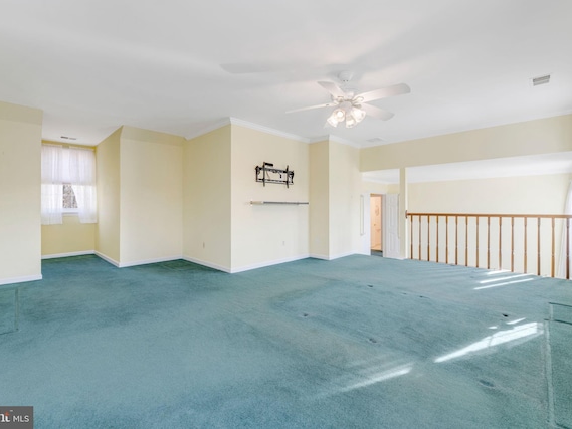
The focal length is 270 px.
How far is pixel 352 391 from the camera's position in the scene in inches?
71.5

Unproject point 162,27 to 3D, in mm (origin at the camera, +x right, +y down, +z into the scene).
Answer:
(-1121, -1694, 2485)

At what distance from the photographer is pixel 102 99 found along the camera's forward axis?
4.10 metres

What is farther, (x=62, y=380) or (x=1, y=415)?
(x=62, y=380)

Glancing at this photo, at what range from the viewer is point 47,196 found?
6228 millimetres

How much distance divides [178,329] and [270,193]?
135 inches

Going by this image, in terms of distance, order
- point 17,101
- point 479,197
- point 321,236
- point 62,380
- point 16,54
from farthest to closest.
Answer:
point 479,197 > point 321,236 > point 17,101 > point 16,54 > point 62,380

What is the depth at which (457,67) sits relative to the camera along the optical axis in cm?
317

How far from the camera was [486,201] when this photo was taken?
8316 mm

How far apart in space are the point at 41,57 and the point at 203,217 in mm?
3421

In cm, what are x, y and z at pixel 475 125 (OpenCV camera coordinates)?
(358, -168, 517)

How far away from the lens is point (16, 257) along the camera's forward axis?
4.39 metres

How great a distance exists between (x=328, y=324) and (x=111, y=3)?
11.2ft

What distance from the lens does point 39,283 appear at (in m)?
4.33

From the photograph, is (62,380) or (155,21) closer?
(62,380)

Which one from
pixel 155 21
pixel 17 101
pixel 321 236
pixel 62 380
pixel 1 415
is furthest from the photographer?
pixel 321 236

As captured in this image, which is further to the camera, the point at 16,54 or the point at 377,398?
the point at 16,54

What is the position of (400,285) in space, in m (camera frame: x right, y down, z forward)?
(1.74, 1.08, 4.16)

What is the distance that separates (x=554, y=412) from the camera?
5.32 feet

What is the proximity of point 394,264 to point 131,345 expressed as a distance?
15.9 feet

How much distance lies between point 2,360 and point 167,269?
10.4ft

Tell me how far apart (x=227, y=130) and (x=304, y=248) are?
10.2 feet

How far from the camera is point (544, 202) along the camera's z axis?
741 centimetres
